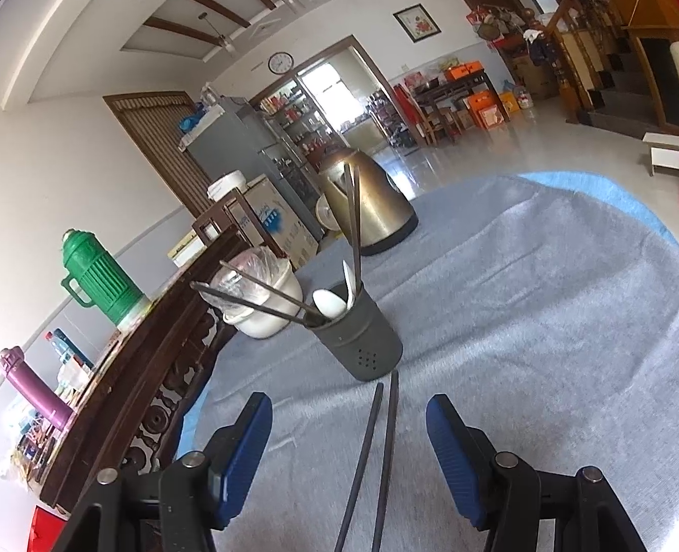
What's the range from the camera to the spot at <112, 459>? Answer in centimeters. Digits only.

36.5

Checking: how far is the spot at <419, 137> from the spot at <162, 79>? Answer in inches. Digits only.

141.3

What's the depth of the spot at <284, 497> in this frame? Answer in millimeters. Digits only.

277

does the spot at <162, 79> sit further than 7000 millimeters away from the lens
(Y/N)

N

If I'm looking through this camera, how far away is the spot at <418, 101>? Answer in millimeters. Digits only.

3716

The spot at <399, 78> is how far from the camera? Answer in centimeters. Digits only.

385.6

